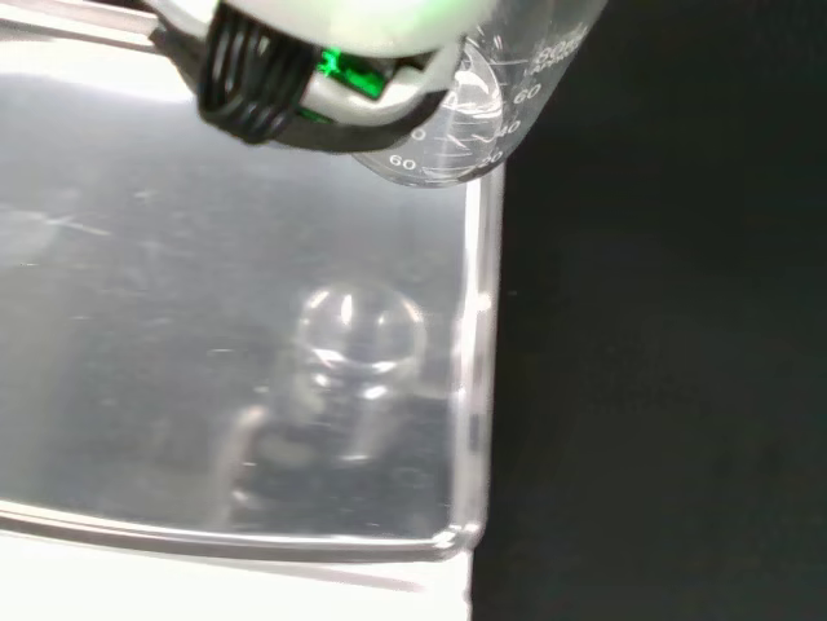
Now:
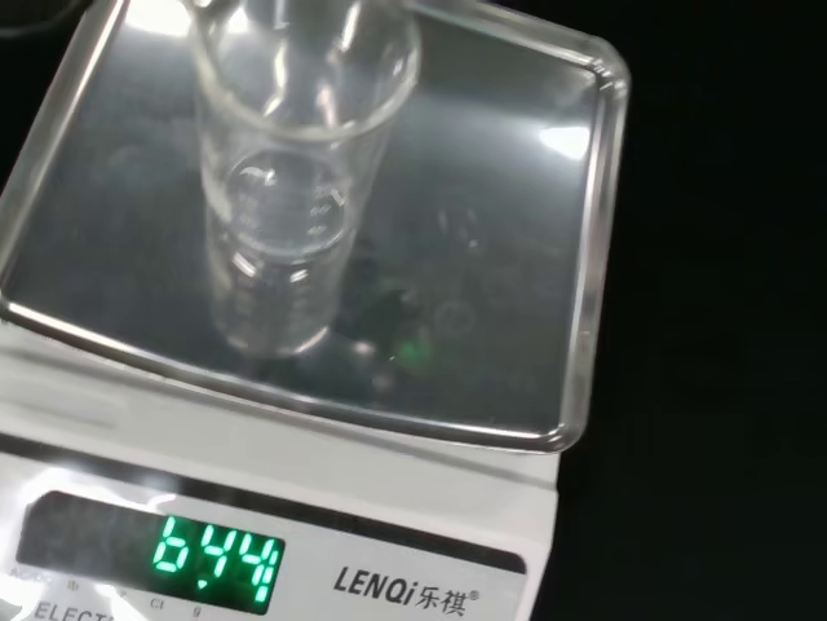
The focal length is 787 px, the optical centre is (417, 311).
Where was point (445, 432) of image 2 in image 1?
[315, 549]
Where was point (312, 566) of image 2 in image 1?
out of view
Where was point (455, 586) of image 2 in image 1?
out of view
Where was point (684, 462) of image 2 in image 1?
[631, 534]
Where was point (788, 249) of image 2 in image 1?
[731, 280]
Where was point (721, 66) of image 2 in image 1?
[642, 90]
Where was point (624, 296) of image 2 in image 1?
[551, 351]
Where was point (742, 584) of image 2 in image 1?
out of view
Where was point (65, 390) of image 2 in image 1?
out of view
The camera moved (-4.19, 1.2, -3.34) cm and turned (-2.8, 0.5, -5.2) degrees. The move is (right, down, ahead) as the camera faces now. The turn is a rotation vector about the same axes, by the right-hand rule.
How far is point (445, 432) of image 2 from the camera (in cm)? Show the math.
In image 1: (315, 549)
Lens distortion: small
Corrected for the turn = (315, 549) rotated by (2.8, -0.5, 5.2) degrees = (290, 498)
Disparity in x = 290 - 445 = -155 px
Pixels from centre = 290 - 417 = -127 px
Depth = (focal length * move right - pixels from centre * move ahead) / disparity = (787 * (-4.19) - (-127) * (-3.34)) / (-155) = (-3297.53 - 424.18) / (-155) = -3721.71 / (-155) = 24.0 cm
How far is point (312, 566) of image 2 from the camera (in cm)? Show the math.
In image 1: out of view, so can't triangulate
Depth ≈ 25.1 cm
